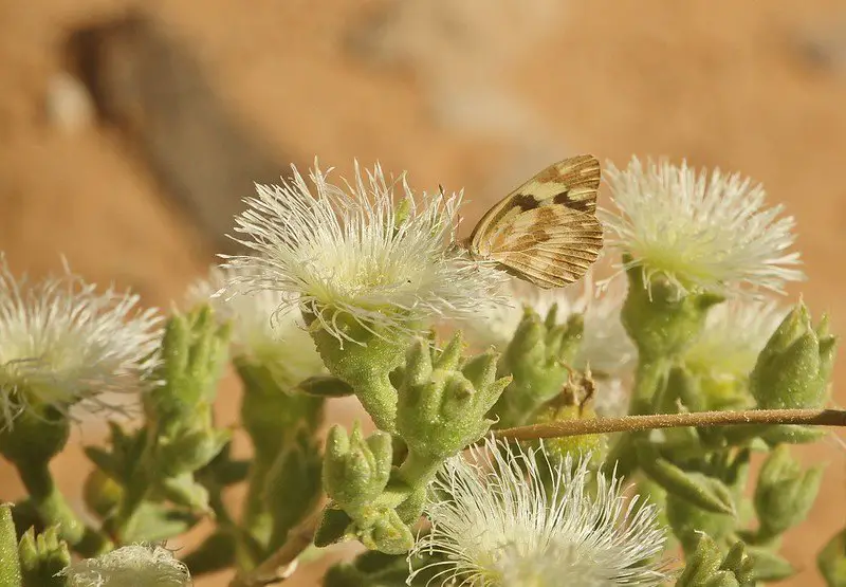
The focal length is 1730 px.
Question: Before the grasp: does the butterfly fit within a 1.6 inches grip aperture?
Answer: Yes

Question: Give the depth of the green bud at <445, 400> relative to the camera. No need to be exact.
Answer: 9 inches

